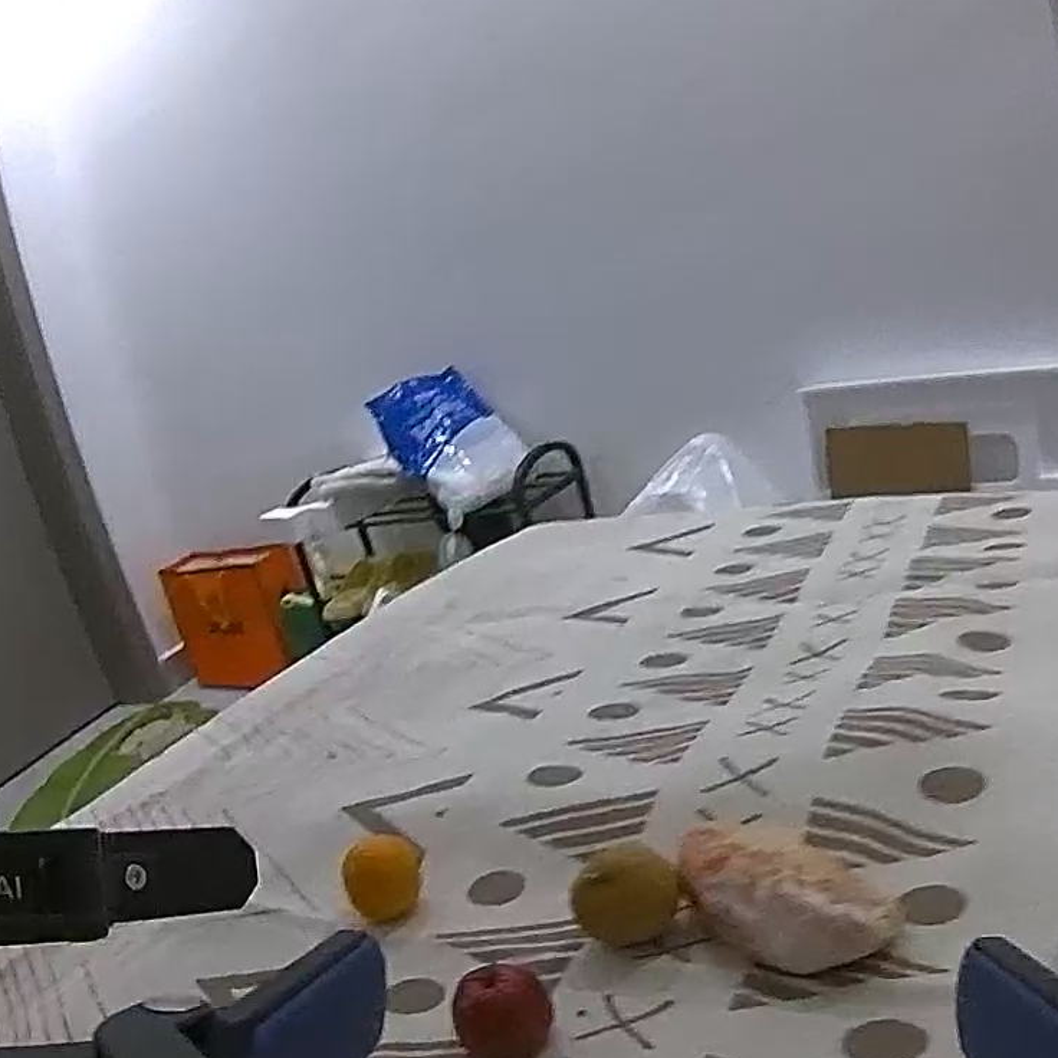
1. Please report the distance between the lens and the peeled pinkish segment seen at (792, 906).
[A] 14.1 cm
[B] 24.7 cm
[B] 24.7 cm
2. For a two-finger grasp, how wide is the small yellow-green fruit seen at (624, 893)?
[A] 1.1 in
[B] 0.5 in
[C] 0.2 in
[A] 1.1 in
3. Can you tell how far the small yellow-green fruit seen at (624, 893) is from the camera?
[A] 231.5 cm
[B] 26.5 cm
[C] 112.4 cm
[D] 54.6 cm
[B] 26.5 cm
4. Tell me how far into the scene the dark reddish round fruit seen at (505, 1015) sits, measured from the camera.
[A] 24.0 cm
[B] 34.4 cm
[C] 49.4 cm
[A] 24.0 cm
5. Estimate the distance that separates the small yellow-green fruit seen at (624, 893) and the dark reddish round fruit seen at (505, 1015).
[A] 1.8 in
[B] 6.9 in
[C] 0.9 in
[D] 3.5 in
[A] 1.8 in
